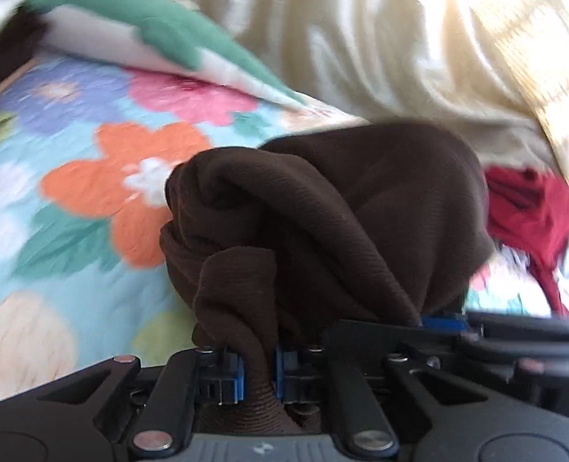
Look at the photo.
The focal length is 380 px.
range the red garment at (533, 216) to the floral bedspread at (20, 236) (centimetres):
60
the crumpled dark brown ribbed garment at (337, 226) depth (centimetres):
12
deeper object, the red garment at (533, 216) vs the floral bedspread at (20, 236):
red garment
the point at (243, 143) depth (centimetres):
39
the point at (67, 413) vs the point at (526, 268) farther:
point at (526, 268)
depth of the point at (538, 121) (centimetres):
61
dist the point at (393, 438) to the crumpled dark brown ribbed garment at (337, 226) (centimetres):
7
